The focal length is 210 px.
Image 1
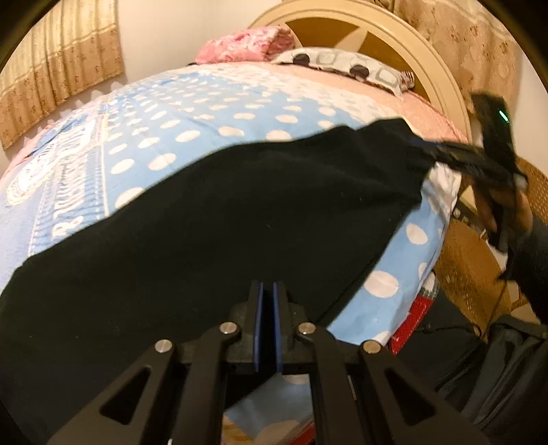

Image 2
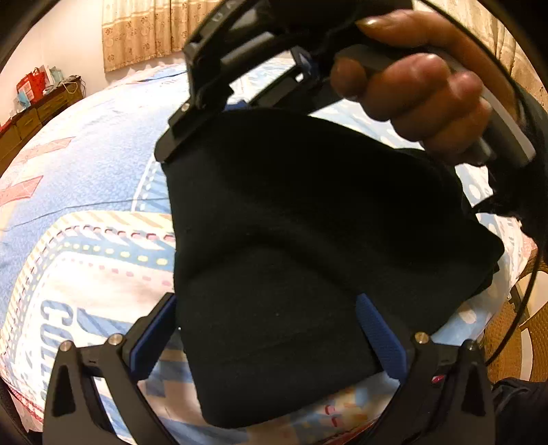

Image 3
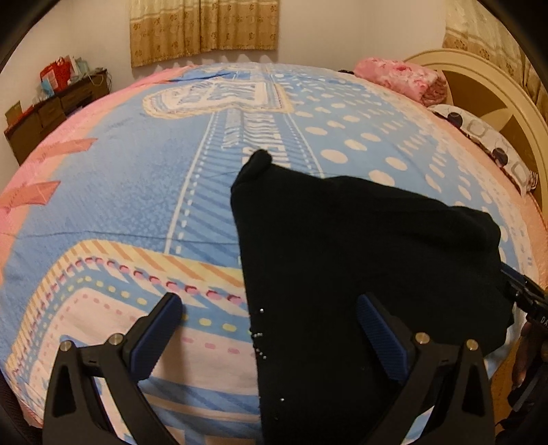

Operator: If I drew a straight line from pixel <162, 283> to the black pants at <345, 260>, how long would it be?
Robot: 4.4 in
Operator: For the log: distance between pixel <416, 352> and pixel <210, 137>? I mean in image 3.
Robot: 10.9 in
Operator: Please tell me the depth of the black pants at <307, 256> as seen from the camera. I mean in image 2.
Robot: 4.2 in
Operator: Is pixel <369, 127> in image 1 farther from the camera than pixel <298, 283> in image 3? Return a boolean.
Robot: true
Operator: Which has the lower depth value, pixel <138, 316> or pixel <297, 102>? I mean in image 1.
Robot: pixel <138, 316>
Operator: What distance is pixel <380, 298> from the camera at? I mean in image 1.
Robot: 5.5 in
